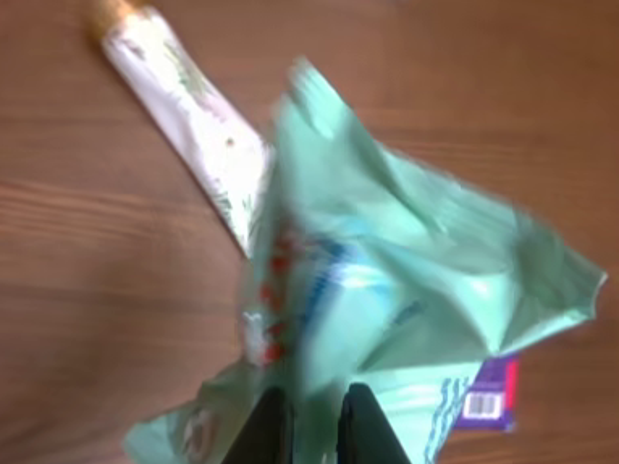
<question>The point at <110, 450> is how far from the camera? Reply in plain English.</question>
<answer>Looking through the camera, the point at <110, 450> is about 38 cm away.</answer>
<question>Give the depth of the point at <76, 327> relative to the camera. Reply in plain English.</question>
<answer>The z-distance from the camera to the point at <76, 327> is 37 cm.</answer>
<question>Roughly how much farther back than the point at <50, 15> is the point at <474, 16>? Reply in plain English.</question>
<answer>Relative to the point at <50, 15>, the point at <474, 16> is further back by 11 cm.</answer>
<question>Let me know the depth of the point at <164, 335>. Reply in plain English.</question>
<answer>Along the camera's viewing axis, the point at <164, 335> is 39 cm out.</answer>
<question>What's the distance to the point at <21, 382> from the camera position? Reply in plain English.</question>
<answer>The point at <21, 382> has a depth from the camera of 36 cm.</answer>
